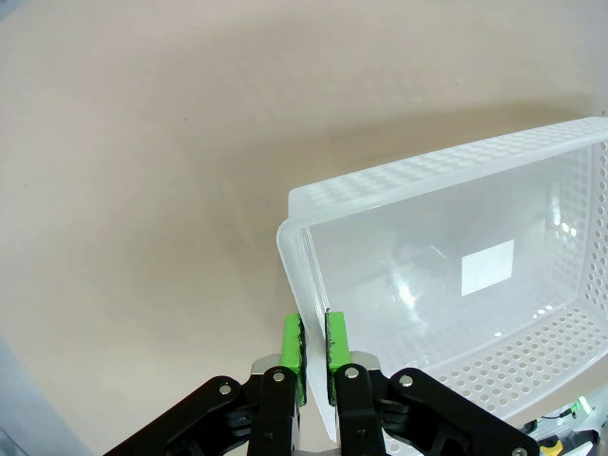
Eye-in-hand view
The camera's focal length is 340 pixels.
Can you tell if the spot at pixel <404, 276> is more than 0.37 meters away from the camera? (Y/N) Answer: N
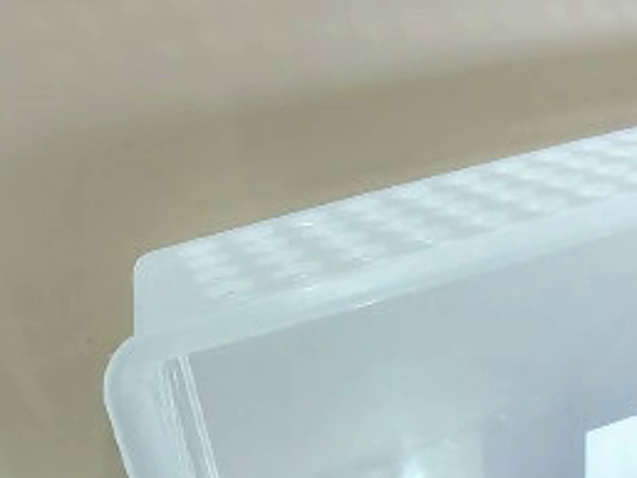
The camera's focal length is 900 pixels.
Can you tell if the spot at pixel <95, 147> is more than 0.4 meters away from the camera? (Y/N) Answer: N
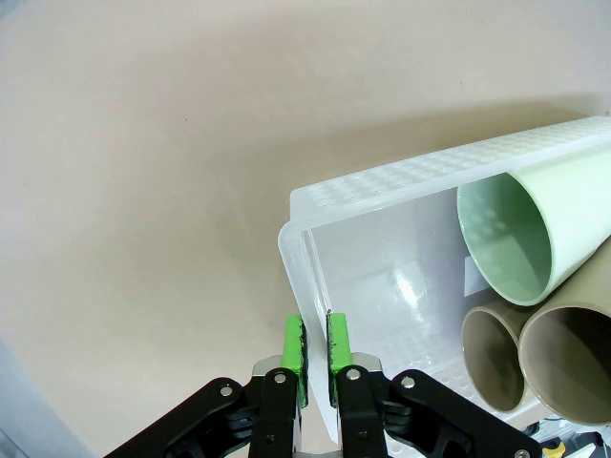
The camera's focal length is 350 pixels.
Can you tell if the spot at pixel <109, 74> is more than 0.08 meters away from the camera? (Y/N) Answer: Y
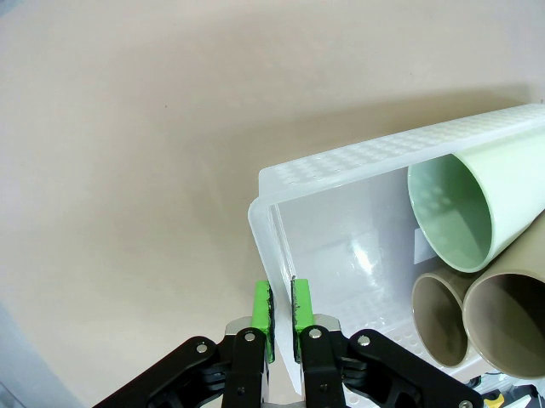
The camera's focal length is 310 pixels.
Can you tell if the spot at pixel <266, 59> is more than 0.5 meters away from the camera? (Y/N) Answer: N
